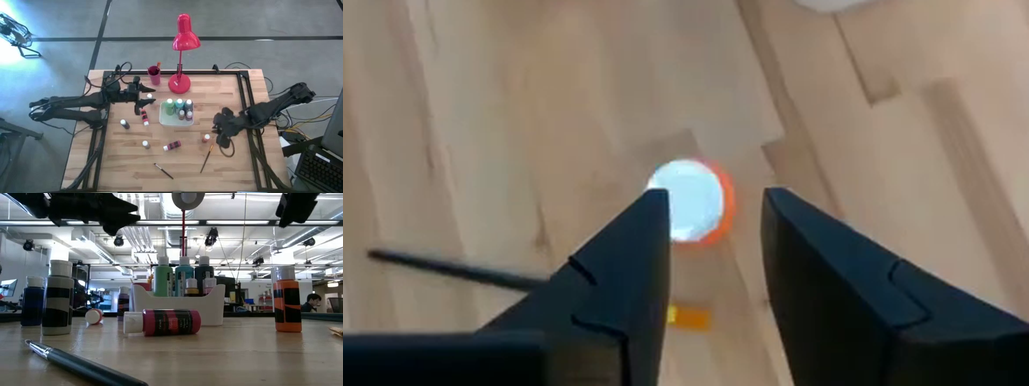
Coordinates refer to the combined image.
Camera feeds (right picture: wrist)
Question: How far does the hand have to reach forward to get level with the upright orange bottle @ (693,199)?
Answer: 0.071 meters

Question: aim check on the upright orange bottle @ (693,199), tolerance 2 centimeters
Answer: no

